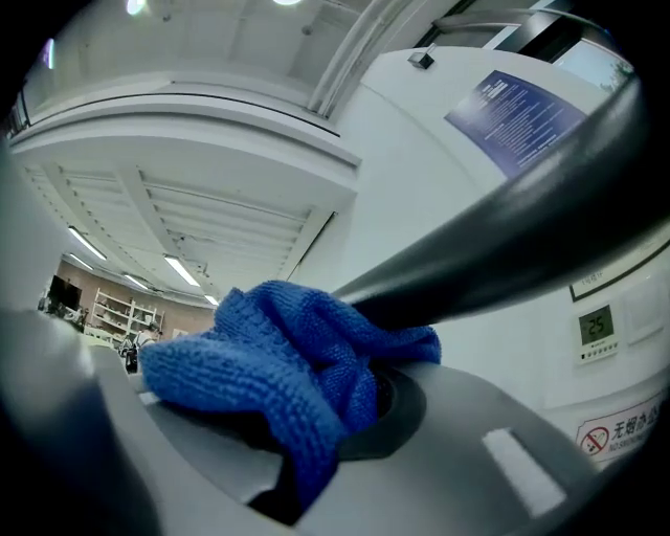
**Question:** Next: depth of the spot at column 239, row 227 minus depth of the blue cloth near column 280, row 360.
**Answer:** 152.9 cm

**Question:** How far is the spot at column 290, row 352 from where the picture was taken?
**Answer:** 6.8 cm

**Question:** How far does the spot at column 400, row 149 sit from the blue cloth near column 280, row 360?
**Answer:** 88.0 cm

